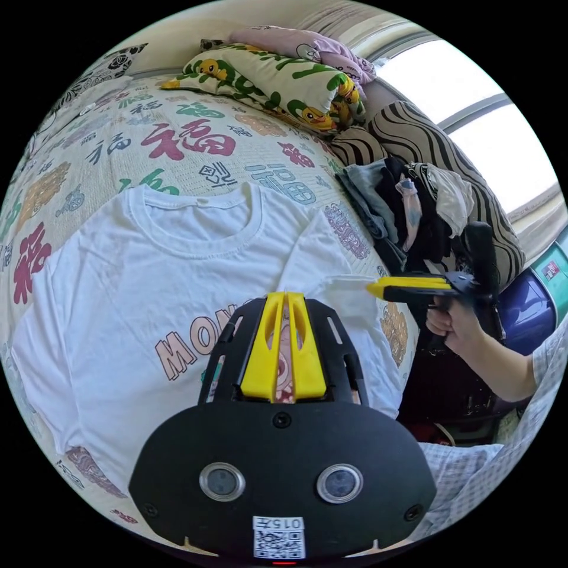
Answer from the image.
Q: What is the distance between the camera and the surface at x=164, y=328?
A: 6.0 inches
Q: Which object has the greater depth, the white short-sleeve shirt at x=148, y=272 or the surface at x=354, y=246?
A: the surface at x=354, y=246
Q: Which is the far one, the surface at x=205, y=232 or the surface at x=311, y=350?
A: the surface at x=205, y=232
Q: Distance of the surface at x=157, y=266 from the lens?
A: 6.3 inches
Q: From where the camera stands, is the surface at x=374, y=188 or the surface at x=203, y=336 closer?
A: the surface at x=203, y=336
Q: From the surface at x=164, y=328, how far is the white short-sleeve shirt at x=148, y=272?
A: 2.7 inches
